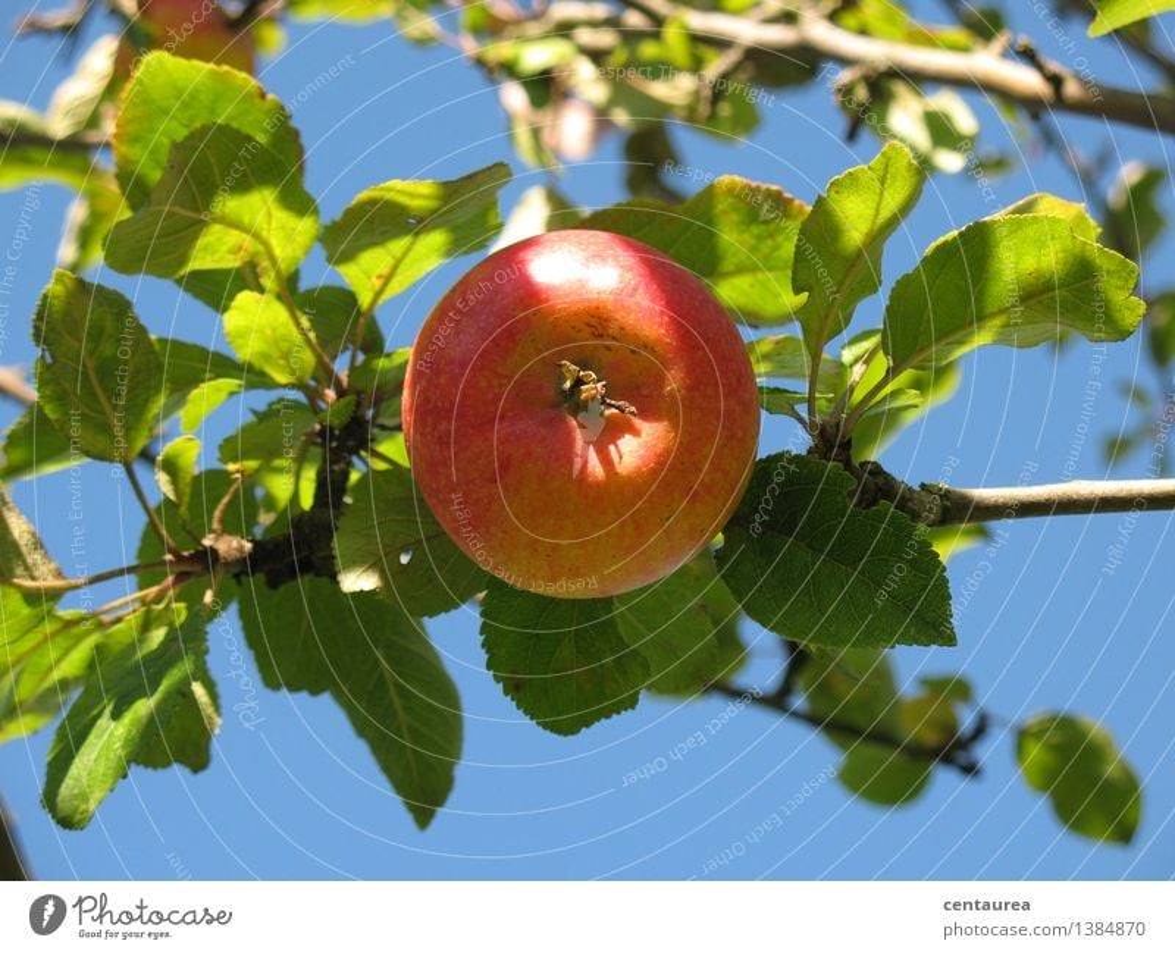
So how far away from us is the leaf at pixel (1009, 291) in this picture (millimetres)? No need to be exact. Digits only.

387

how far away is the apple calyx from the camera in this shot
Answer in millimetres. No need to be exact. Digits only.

361

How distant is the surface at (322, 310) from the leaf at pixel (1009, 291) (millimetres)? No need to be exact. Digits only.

149

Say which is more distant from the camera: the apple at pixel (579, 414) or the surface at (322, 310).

surface at (322, 310)

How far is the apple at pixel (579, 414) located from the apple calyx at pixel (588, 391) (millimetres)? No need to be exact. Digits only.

7

